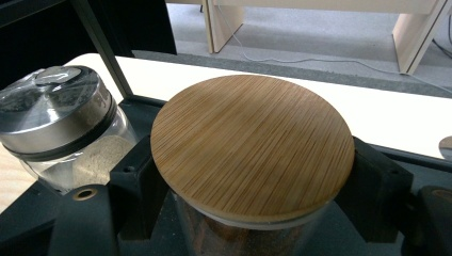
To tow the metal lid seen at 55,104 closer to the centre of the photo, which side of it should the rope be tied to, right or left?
right
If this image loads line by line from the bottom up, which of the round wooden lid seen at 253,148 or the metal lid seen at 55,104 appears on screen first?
the round wooden lid
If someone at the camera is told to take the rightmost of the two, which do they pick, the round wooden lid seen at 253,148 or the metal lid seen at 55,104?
the round wooden lid
